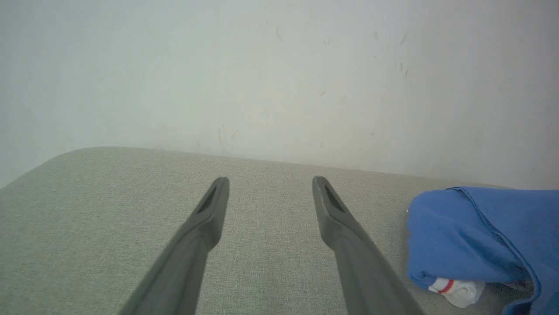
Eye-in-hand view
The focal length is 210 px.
Input: Point to the garment, then give the depth in centimeters.
Output: (476, 236), 19.9 centimetres
Input: So is the point at (516, 171) further from the camera than 30 centimetres, would you say? (yes/no)
Output: Yes.
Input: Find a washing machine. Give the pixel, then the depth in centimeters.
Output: Not in frame.
Input: How far is the point at (367, 46) from me, looking through this camera?
Output: Approximately 44.9 centimetres.
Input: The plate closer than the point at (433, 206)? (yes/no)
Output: Plate not found.
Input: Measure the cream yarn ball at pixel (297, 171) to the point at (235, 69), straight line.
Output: No cream yarn ball in this image.
